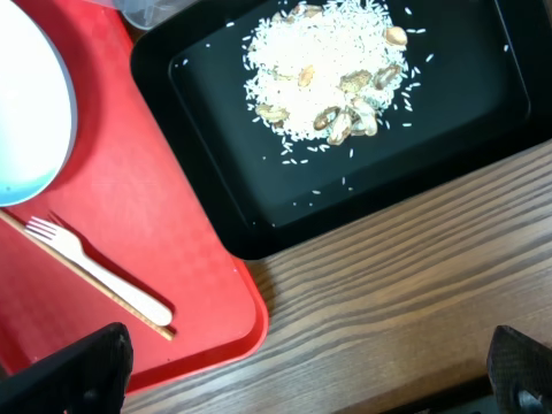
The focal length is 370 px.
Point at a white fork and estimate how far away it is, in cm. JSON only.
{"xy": [43, 230], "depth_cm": 35.3}
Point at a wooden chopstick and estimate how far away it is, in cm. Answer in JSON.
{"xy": [2, 214], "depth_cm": 35.2}
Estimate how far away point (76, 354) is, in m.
0.074
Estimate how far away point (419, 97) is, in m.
0.286
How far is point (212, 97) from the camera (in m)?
0.305
